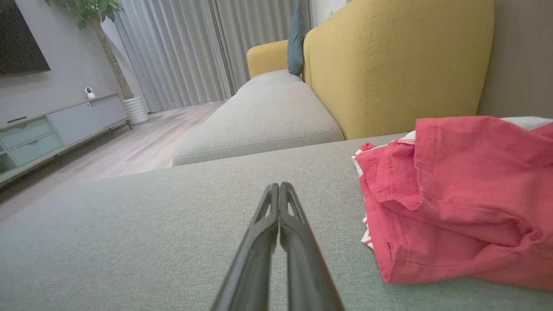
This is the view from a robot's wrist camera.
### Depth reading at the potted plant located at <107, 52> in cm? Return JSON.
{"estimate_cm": 278.8}

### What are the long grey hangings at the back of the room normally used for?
Covering a window

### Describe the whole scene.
The view is from low over a grey sofa seat with yellow backrests, with a piece of red fabric lying on the right. Dark gripper fingers point into the scene from the bottom. Behind the sofa are a wooden floor, a low cabinet, a tall plant in a white pot and grey curtains.

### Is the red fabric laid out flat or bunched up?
Bunched up

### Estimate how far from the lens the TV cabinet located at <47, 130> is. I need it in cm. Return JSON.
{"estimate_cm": 179.4}

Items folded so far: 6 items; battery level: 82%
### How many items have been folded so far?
6 items

